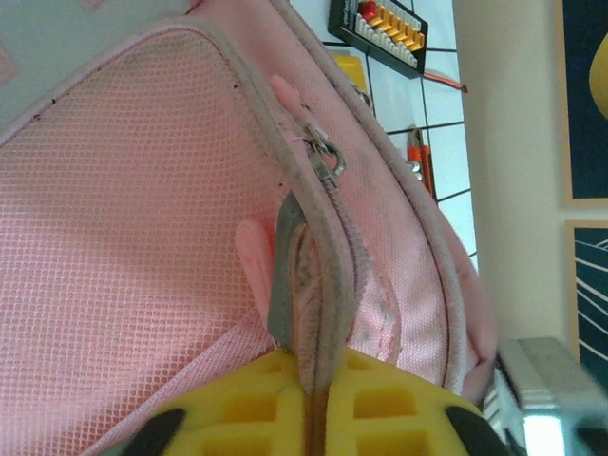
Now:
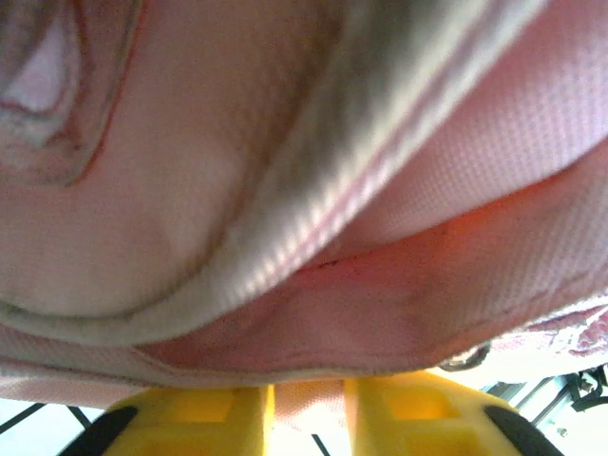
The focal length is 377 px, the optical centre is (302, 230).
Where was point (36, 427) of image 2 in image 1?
out of view
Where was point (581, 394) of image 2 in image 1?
out of view
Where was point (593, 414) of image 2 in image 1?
out of view
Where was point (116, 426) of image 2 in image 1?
on the gripper
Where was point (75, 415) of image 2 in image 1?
out of view
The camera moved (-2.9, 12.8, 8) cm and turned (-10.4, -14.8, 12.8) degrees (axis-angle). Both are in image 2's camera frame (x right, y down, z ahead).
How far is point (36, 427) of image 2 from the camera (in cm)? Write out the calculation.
In image 1: out of view, so can't triangulate
Depth ≈ 19.5 cm
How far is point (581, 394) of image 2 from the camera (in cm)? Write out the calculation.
In image 1: out of view, so can't triangulate
Depth ≈ 37.6 cm
